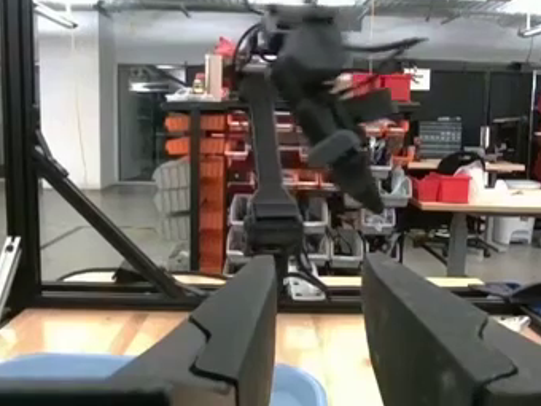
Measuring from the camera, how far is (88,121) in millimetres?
5241

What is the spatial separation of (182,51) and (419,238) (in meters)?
3.112

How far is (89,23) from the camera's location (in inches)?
203.12

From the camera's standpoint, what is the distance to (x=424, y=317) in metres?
0.076

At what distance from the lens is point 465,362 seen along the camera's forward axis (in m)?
0.063

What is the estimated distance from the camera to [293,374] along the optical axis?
0.529 metres

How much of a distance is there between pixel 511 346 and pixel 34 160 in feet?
2.440

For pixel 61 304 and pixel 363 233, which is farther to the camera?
pixel 363 233

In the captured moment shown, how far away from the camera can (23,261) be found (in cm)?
72.7

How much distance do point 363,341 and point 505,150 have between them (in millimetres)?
3610

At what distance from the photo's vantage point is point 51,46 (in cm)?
515.5

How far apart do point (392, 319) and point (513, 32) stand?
5.672m

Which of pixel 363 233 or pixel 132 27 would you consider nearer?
pixel 363 233

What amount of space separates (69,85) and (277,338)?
204.03 inches

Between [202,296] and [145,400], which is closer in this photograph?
[145,400]

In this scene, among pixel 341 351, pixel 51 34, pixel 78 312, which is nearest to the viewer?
pixel 341 351

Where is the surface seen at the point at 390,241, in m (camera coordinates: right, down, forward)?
(0.543, 0.172, 2.331)

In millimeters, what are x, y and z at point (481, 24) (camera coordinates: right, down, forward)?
(2066, -1748, 4951)

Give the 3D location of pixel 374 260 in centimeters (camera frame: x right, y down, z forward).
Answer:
(2.1, 1.1, 10.2)

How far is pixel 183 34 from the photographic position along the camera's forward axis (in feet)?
17.367

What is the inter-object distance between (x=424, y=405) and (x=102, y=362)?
532 millimetres

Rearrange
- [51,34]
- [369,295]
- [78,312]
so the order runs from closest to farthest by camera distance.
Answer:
1. [369,295]
2. [78,312]
3. [51,34]

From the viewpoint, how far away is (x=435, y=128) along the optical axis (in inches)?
149.34
